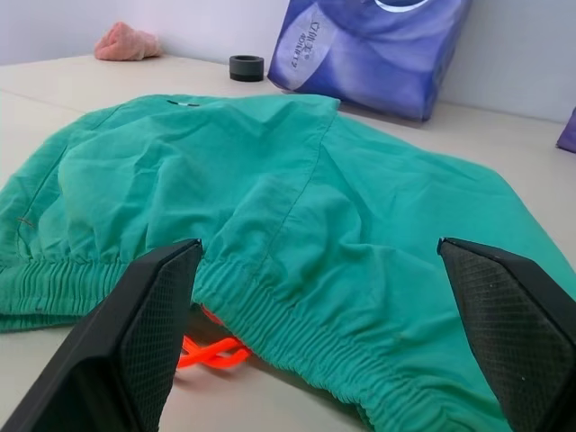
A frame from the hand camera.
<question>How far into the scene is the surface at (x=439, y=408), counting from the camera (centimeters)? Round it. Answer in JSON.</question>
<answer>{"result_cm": 13}</answer>
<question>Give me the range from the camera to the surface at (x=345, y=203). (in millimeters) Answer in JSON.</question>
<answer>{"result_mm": 209}</answer>
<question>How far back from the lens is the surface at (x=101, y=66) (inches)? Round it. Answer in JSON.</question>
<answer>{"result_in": 26}</answer>
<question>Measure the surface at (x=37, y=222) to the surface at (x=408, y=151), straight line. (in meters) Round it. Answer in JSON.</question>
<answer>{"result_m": 0.24}</answer>
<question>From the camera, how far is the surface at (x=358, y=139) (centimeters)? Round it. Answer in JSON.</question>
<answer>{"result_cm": 27}</answer>
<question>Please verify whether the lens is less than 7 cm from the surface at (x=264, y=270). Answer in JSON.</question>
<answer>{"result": false}</answer>
